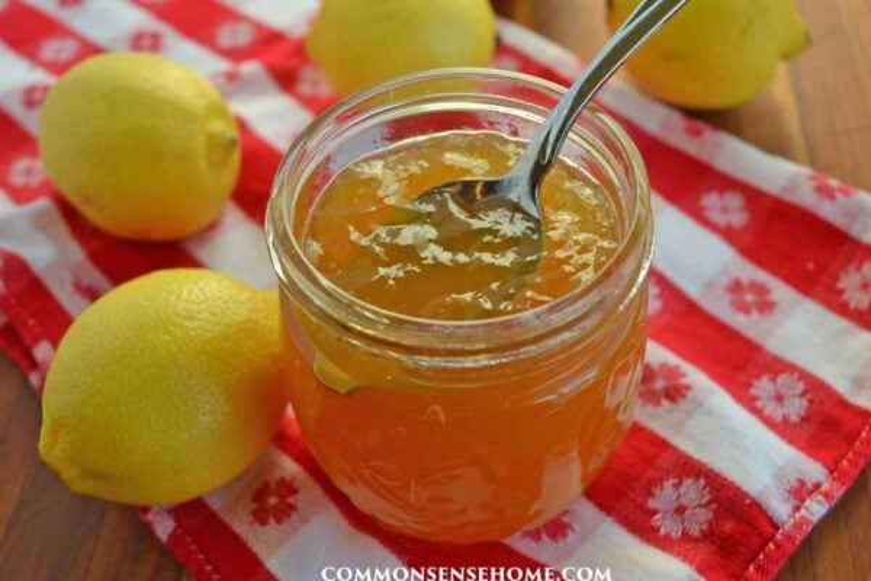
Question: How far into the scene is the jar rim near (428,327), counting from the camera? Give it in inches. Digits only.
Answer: 13

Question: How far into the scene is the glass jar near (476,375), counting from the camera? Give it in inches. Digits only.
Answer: 13

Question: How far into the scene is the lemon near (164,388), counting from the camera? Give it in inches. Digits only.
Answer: 15

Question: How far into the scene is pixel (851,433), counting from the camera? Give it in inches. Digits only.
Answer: 16

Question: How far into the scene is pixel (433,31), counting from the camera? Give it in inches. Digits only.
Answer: 19

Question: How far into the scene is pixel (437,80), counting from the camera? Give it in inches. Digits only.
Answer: 16

